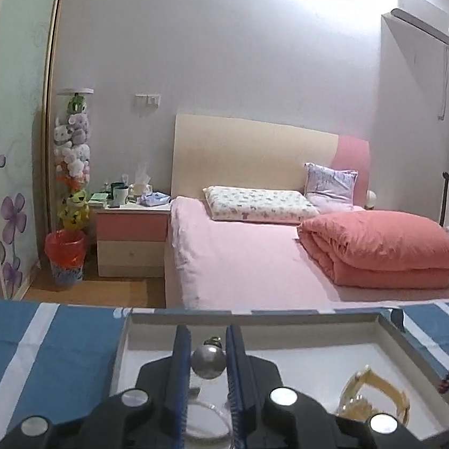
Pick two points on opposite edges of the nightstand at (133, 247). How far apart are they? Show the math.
Physical size ~ 45.9 cm
Opposite edges: (133, 203), (133, 277)
Size in pixels = 277 - 203 = 74 px
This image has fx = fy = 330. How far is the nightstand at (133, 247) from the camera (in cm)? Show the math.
Distance from the camera = focal length * physical size / size in pixels = 330 * 45.9 / 74 = 204.7 cm
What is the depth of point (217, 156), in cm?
208.4
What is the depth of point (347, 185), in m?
2.161
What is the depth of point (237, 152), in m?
2.093
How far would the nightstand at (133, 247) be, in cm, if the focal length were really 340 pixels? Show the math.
Distance from the camera = focal length * physical size / size in pixels = 340 * 45.9 / 74 = 210.9 cm
